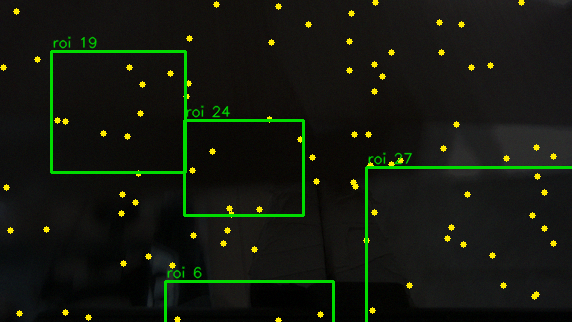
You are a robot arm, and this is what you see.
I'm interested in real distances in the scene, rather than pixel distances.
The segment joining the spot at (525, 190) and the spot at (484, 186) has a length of 0.05 meters.
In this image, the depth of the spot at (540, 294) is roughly 0.33 meters.
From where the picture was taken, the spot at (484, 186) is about 0.39 meters away.
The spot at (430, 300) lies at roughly 0.48 meters from the camera.
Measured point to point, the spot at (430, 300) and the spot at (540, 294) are 0.18 meters apart.
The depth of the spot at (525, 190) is 0.35 meters.
